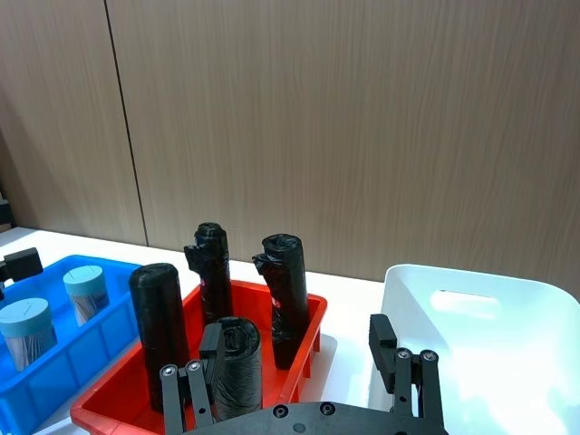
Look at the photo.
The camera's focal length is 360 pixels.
(1) Say which is nearer to the lens: the cotton swabs at (86, 291) or point (82, 238).
Solution: the cotton swabs at (86, 291)
(2) If I'm looking through this camera, how far away is point (402, 110), in cm?
Solution: 52.0 cm
(3) Estimate how far from the lens point (68, 366) is. Report lengths in cm.
Solution: 38.5 cm
